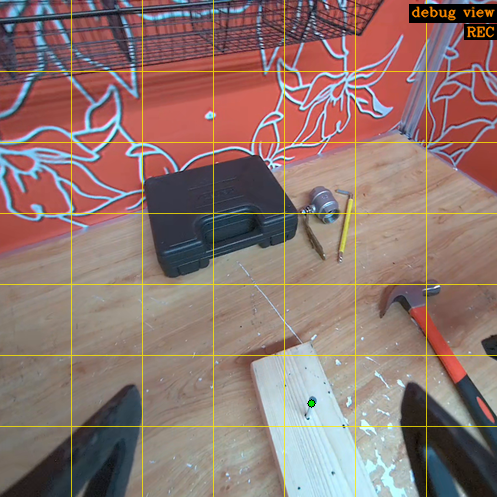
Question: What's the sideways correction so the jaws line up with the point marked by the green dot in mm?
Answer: Right: 38 millimeters.

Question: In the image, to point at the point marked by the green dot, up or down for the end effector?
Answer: Down.

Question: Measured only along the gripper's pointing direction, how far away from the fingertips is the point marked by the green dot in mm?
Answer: 105 millimeters.

